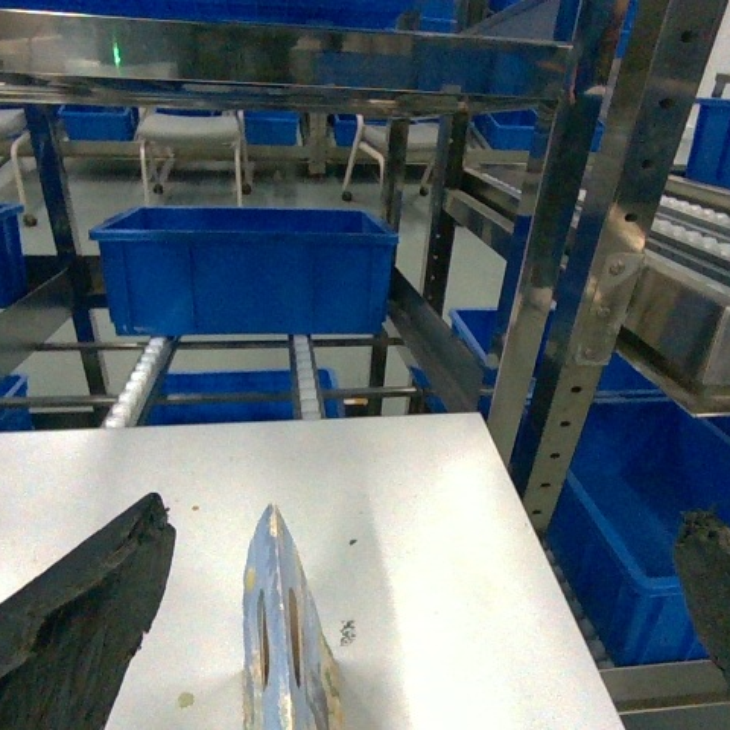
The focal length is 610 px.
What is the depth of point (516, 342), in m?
0.60
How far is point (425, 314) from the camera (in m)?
1.00
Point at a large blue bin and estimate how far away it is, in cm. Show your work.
Position in the image: (186, 269)
Edges: (104, 271), (390, 271)
Size in the image = 390 - 104 = 286 px
Actual size ≈ 44.9 cm
Distance from the camera = focal length × actual size / size in the image = 610 × 44.9 / 286 = 95.8 cm
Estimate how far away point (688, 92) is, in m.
0.50
